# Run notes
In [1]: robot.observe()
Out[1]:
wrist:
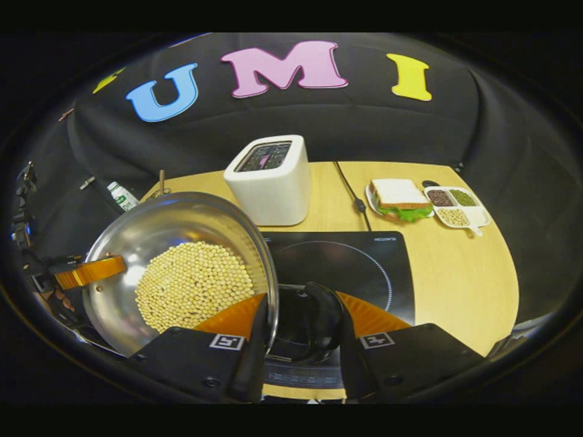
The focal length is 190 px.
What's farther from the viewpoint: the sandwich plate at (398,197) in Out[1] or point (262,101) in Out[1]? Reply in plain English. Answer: Point (262,101) in Out[1], by depth.
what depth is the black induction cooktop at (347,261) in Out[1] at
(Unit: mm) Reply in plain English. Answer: Estimated at 239 millimetres.
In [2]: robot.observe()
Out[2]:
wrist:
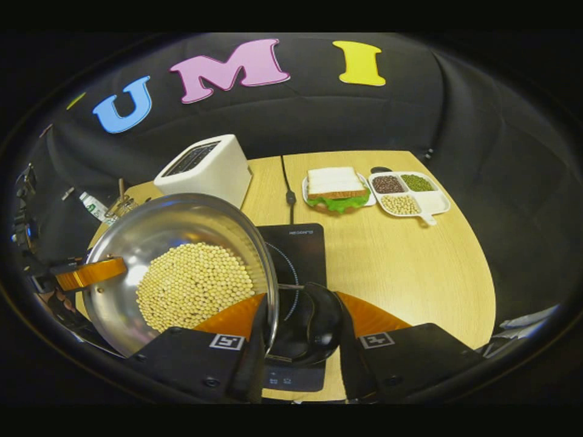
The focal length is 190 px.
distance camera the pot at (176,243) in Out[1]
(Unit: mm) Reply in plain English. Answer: It's roughly 215 millimetres from the lens.
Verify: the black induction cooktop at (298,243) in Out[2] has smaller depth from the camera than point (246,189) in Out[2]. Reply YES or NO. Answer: YES
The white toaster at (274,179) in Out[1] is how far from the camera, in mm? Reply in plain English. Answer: About 255 millimetres from the camera.
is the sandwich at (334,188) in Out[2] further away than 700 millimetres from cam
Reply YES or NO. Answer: NO
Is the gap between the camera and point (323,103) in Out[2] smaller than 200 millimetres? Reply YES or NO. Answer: NO
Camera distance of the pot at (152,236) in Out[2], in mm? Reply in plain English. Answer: 195 millimetres from the camera.
